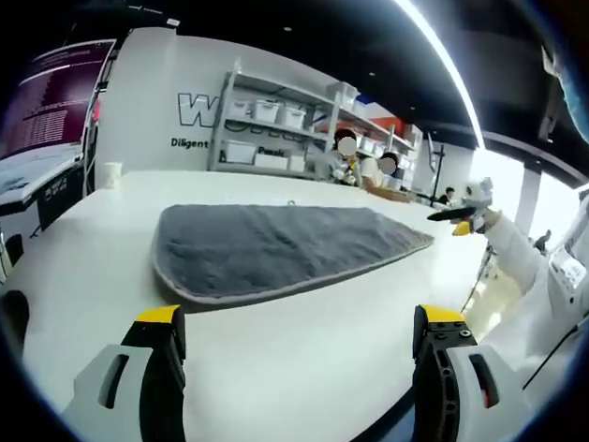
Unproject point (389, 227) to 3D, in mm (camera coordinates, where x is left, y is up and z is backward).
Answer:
(-285, -18, -550)

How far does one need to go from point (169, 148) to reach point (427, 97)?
455.8 centimetres

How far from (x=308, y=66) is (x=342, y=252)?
3483mm

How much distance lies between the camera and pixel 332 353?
0.14 metres

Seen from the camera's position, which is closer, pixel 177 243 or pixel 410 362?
pixel 410 362

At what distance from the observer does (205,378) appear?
0.10m

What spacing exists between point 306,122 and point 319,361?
3352mm

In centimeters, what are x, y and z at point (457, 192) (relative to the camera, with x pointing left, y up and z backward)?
(-473.5, 83.8, -429.2)

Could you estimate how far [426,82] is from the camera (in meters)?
2.23

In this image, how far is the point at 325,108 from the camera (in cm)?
278.5

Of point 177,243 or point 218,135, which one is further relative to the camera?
point 218,135

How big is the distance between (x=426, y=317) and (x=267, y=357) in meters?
0.12

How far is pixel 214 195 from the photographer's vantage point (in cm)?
56.7

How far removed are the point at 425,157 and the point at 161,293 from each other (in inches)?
251.71

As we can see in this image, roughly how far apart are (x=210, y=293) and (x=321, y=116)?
346.9cm

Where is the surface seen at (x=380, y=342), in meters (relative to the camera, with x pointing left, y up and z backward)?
(-0.083, -0.118, -0.153)

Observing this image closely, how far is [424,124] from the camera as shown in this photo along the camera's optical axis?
155.17 inches

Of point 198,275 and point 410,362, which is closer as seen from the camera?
point 410,362

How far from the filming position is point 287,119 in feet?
7.23

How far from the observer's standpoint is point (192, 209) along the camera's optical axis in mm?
398

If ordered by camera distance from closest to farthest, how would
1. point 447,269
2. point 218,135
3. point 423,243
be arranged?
1. point 447,269
2. point 423,243
3. point 218,135

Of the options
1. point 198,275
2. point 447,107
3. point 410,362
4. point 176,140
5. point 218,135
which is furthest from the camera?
point 447,107

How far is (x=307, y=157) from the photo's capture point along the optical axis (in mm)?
3180
